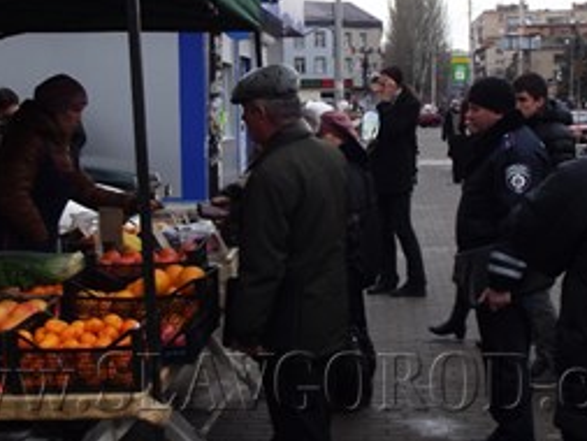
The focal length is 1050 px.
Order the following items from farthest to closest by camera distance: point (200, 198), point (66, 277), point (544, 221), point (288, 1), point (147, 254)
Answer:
1. point (288, 1)
2. point (200, 198)
3. point (66, 277)
4. point (147, 254)
5. point (544, 221)

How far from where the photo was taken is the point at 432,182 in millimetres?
24254

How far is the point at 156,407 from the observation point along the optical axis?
143 inches

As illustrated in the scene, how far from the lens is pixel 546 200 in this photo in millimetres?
2905

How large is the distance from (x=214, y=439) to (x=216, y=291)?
118 centimetres

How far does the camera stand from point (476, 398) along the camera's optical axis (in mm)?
6570

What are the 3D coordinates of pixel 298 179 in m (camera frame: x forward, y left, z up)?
(4.01, -0.02, 0.16)

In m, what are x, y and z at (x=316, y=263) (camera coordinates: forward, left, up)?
(4.09, -0.09, -0.17)

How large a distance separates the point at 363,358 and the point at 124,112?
12.4 m

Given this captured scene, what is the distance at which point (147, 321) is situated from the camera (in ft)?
12.3

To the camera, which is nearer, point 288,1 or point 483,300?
point 483,300

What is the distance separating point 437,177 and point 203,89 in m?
9.45

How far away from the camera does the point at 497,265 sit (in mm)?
3956

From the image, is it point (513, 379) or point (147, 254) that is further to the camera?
point (513, 379)

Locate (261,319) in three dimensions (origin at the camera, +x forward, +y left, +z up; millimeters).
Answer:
(3970, 119, -367)

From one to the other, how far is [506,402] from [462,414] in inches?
46.4

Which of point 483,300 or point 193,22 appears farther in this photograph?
point 193,22

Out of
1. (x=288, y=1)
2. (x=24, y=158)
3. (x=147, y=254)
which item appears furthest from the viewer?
(x=288, y=1)

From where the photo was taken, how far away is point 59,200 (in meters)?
6.07

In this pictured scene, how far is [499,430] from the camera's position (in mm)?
5178

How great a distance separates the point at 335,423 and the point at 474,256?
4.98ft

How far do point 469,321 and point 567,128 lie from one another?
110 inches

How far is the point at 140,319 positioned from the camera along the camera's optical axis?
165 inches
